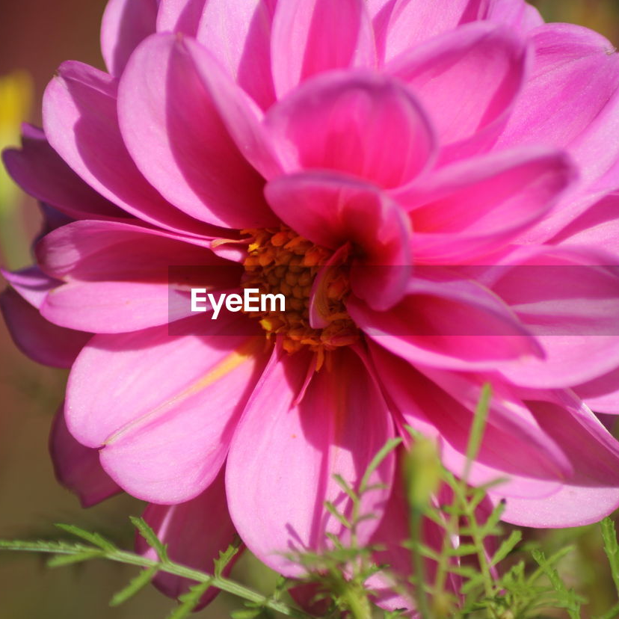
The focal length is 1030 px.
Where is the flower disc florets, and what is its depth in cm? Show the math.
Pixel: (300, 291)
Opposite edges: (260, 229), (336, 347)
Span in pixels = sqrt((336 - 260)**2 + (347 - 229)**2) = 140 px
Actual span ~ 1.8 cm
Depth = focal length * actual span / span in pixels = 1030 * 1.8 / 140 = 13.2 cm
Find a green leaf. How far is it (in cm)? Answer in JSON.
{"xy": [15, 546], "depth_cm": 11.4}
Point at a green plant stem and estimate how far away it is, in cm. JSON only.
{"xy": [143, 564], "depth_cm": 12.2}
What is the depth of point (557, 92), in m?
0.12
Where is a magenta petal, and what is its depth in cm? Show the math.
Pixel: (306, 456)
Opposite edges: (266, 564), (346, 347)
Span in pixels = sqrt((346 - 266)**2 + (564 - 347)**2) = 231 px
Actual span ~ 2.9 cm
Depth = focal length * actual span / span in pixels = 1030 * 2.9 / 231 = 12.9 cm
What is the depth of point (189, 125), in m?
0.13
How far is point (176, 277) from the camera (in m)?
0.14
